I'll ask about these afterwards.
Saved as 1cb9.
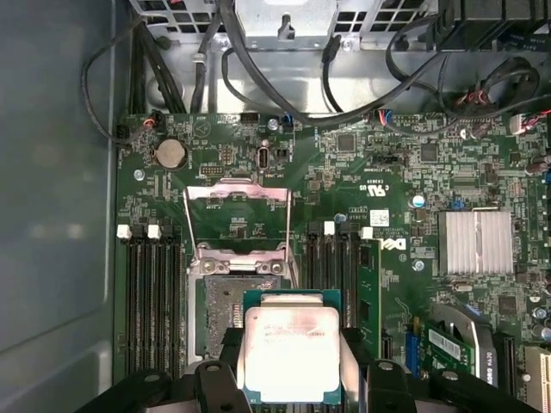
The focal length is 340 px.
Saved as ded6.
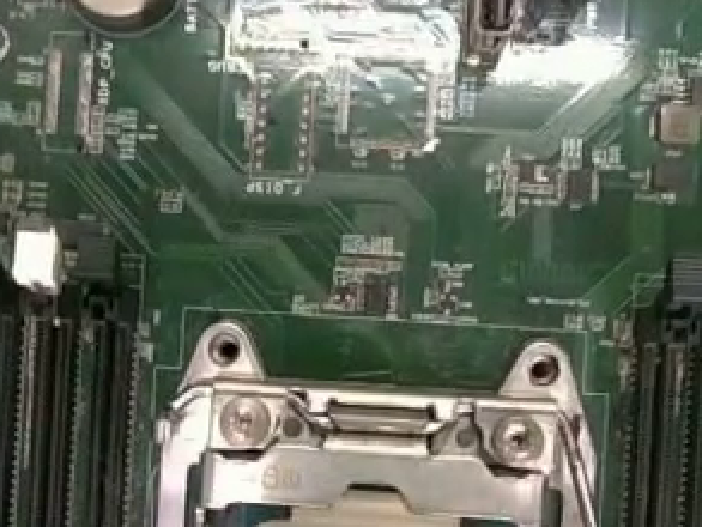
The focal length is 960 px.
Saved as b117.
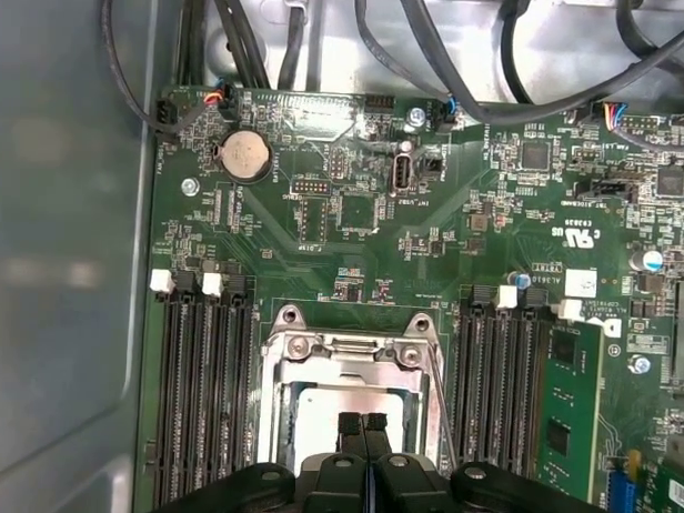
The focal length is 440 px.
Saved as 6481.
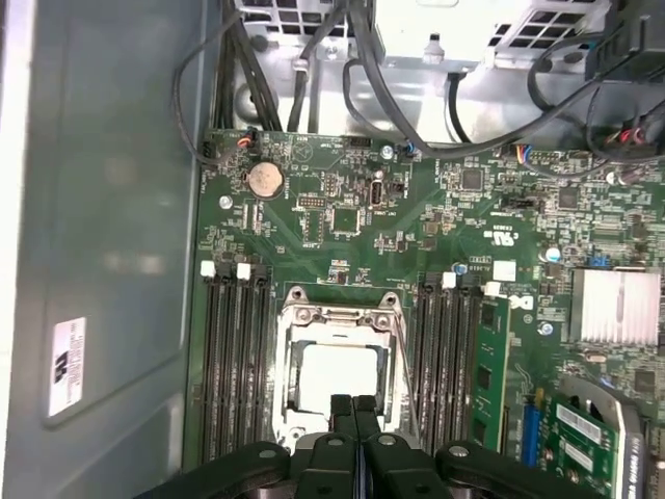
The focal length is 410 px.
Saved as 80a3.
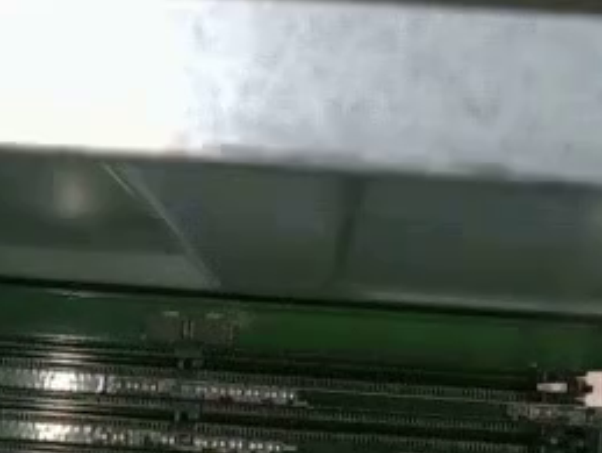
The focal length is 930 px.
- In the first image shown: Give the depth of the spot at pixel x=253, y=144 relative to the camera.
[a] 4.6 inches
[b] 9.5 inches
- [b]
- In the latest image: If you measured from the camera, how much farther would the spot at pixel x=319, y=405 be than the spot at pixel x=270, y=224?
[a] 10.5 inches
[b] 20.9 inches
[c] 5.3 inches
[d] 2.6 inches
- [d]
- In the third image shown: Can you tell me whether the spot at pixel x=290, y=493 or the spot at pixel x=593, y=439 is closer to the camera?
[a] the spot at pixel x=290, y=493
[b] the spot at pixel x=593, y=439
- [a]
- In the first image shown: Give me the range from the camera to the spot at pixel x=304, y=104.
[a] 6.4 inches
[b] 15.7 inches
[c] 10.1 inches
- [c]
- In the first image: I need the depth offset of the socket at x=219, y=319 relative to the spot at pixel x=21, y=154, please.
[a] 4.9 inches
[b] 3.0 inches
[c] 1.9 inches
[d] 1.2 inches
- [b]
